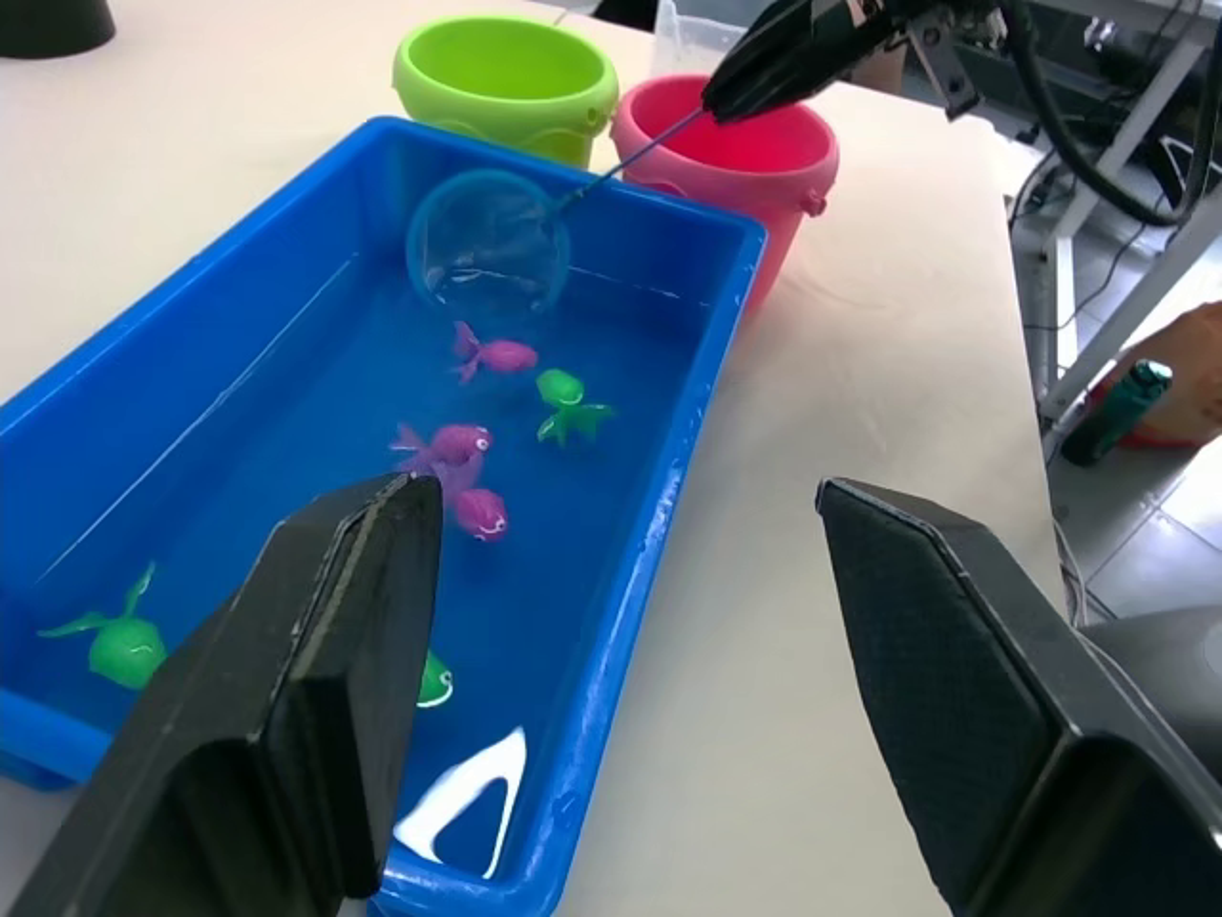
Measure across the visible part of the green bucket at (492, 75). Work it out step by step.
True size ~ 11.9 cm
Endpoints: (399, 48), (612, 110)
Apparent size = sqrt((612 - 399)**2 + (110 - 48)**2) = 222 px
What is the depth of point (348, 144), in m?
0.350
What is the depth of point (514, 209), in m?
0.369
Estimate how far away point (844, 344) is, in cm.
43.7
